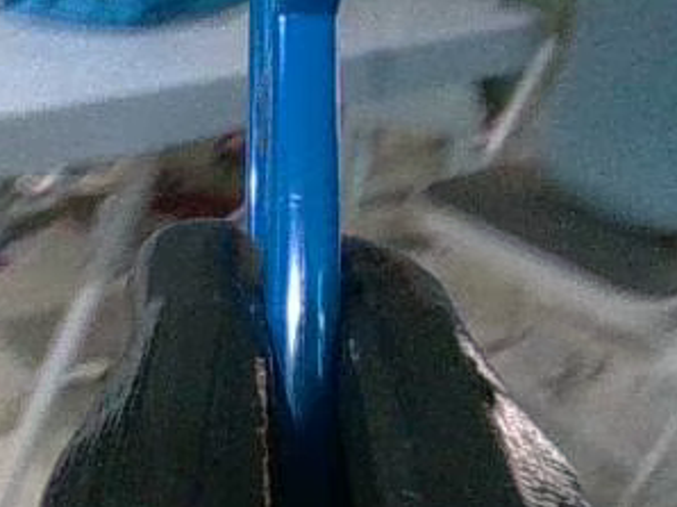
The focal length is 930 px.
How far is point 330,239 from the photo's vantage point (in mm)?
81

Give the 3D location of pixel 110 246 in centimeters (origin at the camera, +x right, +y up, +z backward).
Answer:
(-20.3, 0.6, -79.8)

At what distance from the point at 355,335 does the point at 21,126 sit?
1.563 feet

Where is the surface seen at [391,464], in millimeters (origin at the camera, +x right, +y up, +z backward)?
(3, -14, -64)

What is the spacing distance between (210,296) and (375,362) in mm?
16

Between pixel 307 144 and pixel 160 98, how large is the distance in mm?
492

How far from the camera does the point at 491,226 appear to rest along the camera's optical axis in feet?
3.853

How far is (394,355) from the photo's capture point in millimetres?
73

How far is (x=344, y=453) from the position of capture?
7.1 centimetres

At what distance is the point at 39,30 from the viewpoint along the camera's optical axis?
657 millimetres

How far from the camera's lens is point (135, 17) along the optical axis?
66.6 cm

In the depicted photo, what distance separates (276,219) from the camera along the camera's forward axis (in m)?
0.082

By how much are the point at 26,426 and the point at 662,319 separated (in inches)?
26.33

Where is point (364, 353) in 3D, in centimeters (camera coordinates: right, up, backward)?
(0.2, -0.8, -7.3)

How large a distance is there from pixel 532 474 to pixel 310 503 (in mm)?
17

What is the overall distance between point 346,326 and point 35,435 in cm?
80.7

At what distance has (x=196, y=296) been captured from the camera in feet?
0.255

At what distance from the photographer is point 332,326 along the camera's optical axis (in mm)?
78
